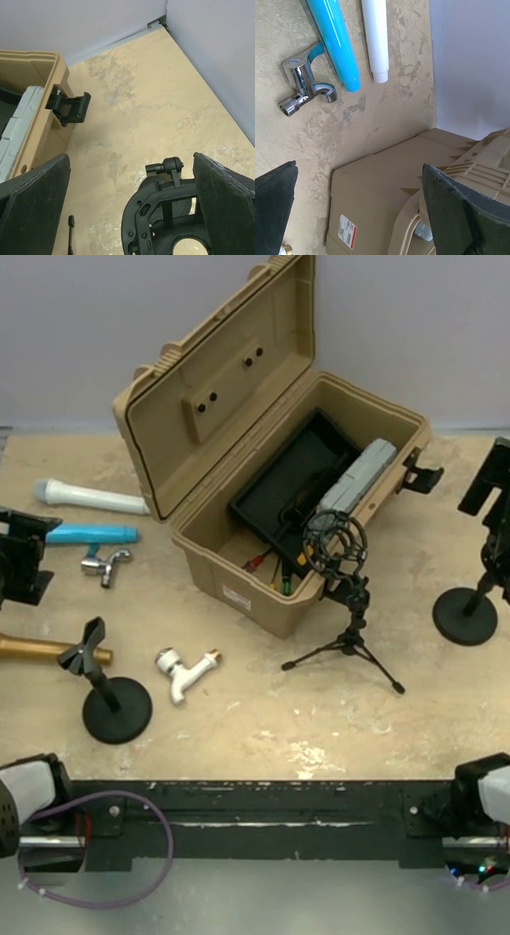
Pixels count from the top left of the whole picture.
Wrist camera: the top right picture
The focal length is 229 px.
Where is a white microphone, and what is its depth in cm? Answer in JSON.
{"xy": [375, 37], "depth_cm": 33.8}
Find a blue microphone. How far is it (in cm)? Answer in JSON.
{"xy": [334, 48], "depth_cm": 28.7}
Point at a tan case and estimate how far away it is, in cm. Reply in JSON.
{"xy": [382, 202], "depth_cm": 32.5}
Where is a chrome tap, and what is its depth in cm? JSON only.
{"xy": [303, 87], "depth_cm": 27.4}
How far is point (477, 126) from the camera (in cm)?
62.4
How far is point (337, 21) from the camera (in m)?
0.26
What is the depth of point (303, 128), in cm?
32.4
